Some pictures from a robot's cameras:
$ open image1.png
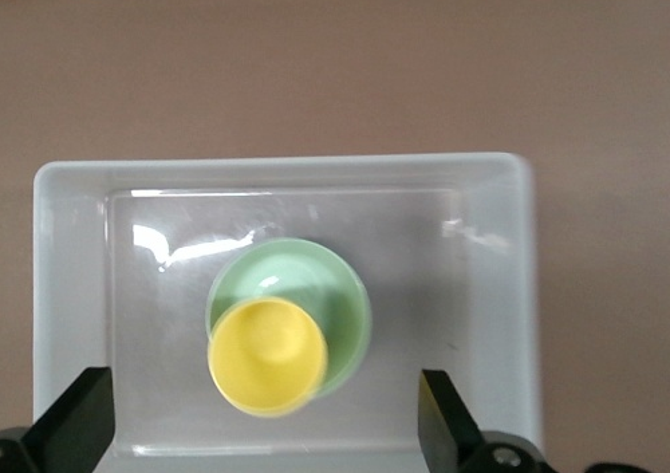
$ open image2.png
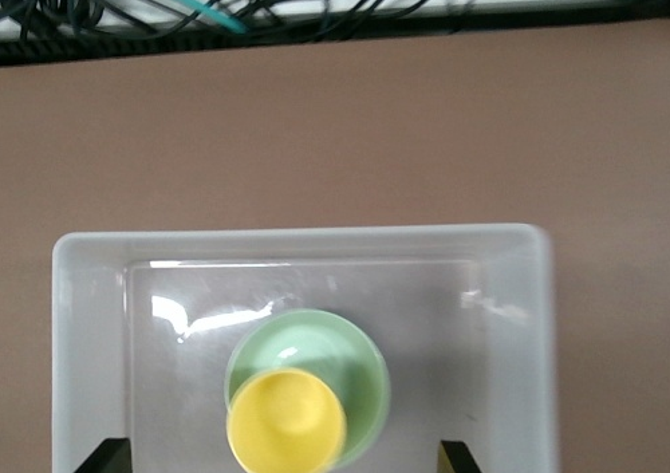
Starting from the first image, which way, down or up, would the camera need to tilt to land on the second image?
up
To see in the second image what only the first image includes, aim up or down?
down
